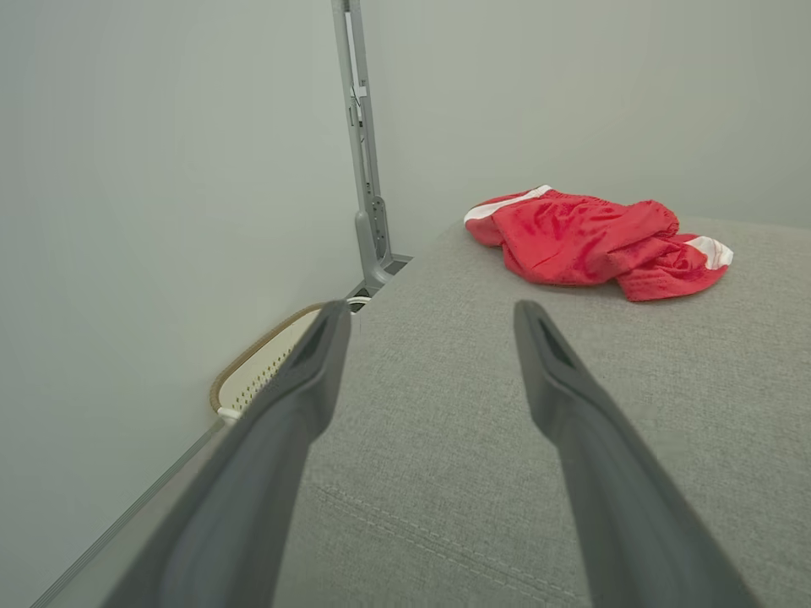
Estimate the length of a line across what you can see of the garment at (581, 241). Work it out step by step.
True span ≈ 25.6 cm
Endpoints: (465, 226), (729, 262)
Apparent span = √((729 − 465)² + (262 − 226)²) = 266 px
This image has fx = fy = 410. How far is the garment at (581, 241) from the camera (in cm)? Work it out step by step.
Depth = focal length × true span ÷ apparent span = 410 × 25.6 ÷ 266 = 39.5 cm
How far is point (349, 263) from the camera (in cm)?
92.4
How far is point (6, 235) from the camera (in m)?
0.363
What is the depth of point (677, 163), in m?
0.736
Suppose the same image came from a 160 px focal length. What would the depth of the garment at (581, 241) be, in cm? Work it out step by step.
Depth = focal length × true span ÷ apparent span = 160 × 25.6 ÷ 266 = 15.4 cm
